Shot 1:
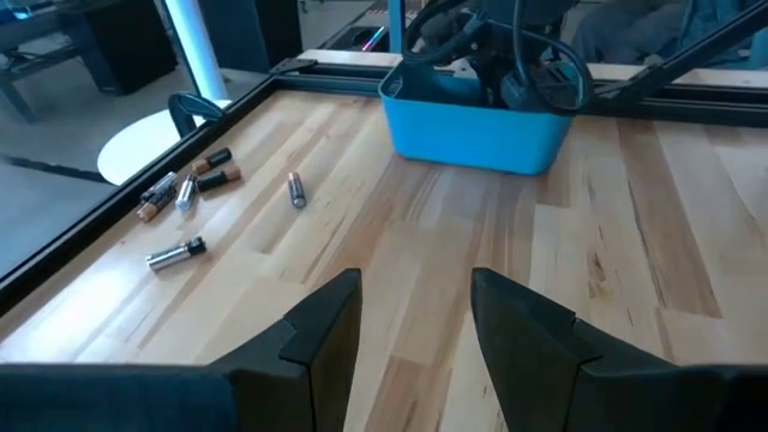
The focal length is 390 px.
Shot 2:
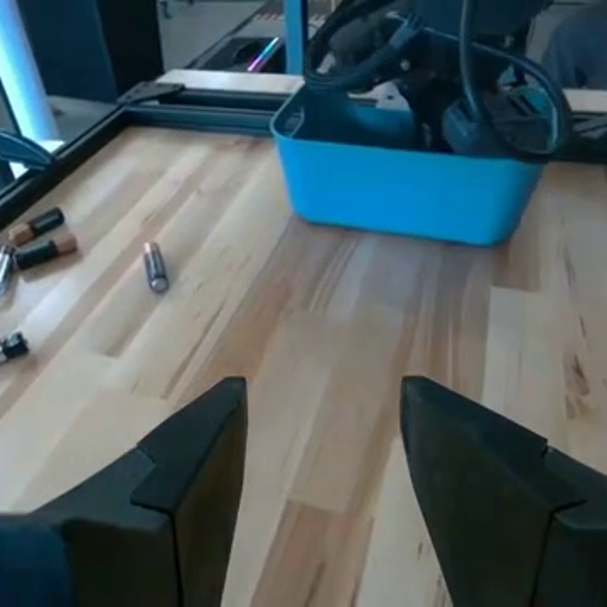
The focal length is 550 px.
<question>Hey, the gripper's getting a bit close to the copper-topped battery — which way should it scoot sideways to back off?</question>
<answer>right</answer>
